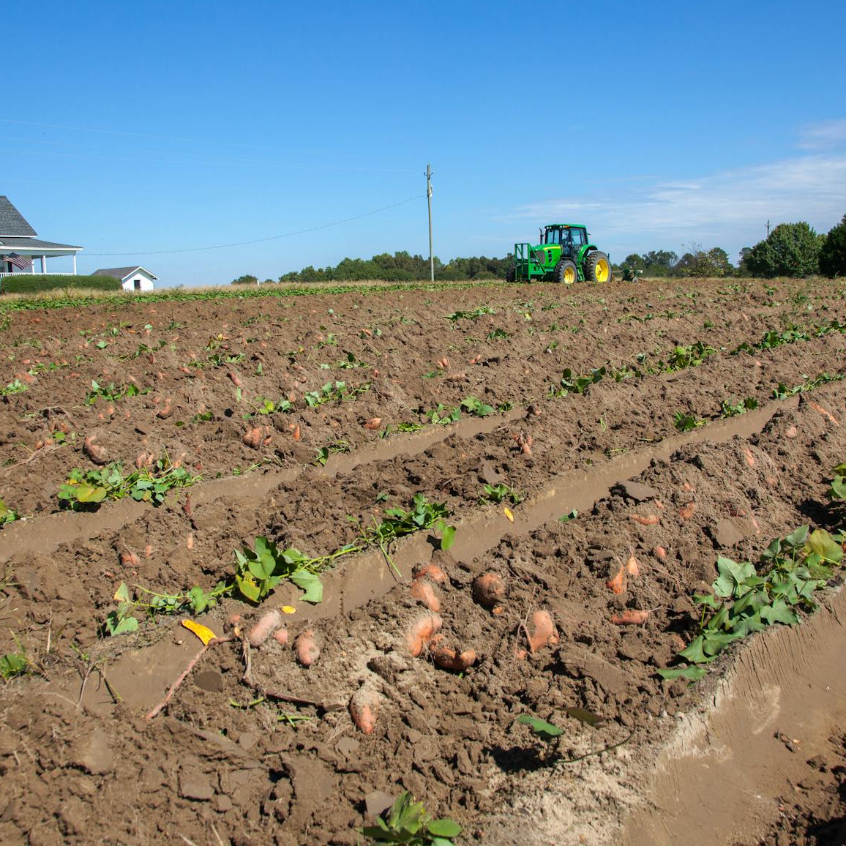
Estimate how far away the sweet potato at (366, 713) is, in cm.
302.5
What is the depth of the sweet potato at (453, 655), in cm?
329.7
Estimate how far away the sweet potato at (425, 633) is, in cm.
348.2
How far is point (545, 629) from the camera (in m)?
3.373
